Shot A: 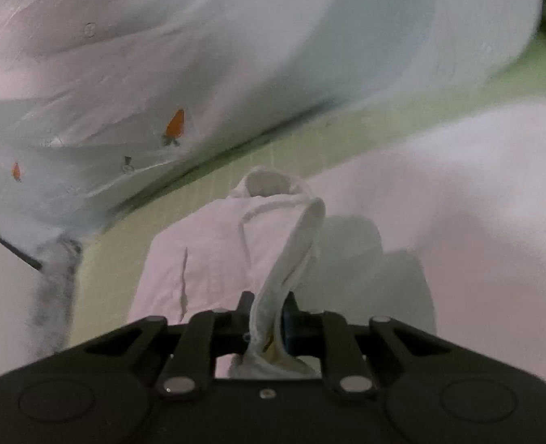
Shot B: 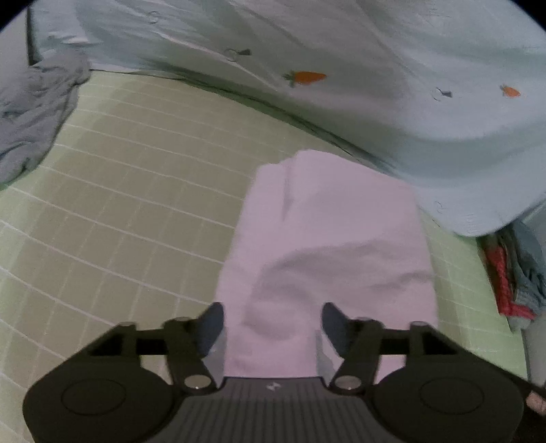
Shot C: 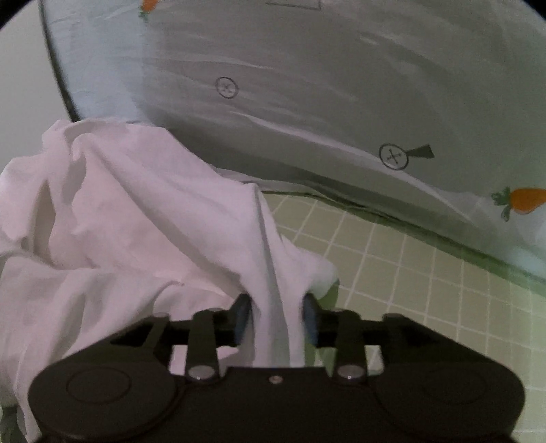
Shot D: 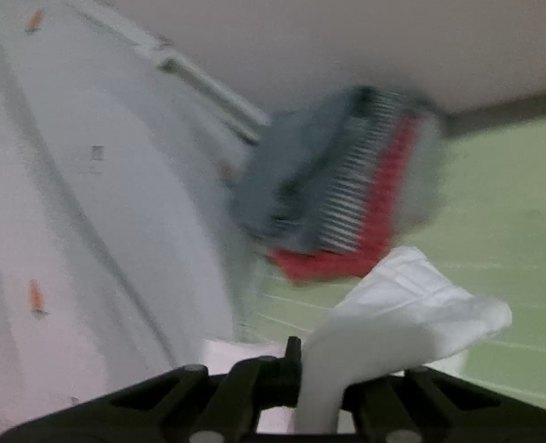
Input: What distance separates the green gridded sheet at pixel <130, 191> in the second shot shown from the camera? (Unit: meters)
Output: 0.262 m.
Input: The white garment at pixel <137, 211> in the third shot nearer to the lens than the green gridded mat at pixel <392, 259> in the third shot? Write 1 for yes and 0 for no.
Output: 1
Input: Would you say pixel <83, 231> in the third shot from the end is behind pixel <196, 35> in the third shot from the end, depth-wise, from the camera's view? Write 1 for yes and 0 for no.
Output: 0
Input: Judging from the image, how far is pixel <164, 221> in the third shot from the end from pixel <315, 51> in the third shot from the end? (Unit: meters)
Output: 0.350 m.
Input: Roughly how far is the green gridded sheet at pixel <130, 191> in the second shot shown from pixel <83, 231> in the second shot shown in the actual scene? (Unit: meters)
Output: 0.076 m.
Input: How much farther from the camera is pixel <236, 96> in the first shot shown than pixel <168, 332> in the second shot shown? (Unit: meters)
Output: 0.384 m.
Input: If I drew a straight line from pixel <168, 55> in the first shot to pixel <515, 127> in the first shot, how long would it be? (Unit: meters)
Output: 0.502 m.
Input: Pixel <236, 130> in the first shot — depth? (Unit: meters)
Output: 0.523 m.
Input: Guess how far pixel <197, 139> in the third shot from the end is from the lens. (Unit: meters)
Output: 0.356 m.
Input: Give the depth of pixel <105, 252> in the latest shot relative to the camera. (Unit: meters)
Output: 0.479 m.
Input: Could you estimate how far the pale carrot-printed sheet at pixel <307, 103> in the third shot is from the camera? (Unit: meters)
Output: 0.203 m.
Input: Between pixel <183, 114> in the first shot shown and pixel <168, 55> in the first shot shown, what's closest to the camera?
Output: Pixel <168, 55> in the first shot shown.
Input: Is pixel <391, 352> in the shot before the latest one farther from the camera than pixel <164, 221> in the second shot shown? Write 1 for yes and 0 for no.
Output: 0
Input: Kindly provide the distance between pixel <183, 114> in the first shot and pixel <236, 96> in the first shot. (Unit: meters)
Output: 0.111 m.
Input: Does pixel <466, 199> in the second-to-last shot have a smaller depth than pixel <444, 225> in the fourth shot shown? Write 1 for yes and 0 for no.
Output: 1
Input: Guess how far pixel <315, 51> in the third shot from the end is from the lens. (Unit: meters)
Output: 0.328 m.
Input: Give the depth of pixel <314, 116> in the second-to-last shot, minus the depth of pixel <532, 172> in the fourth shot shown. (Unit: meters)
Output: -0.069 m.
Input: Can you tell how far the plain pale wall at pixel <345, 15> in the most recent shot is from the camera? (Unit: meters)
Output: 0.406 m.
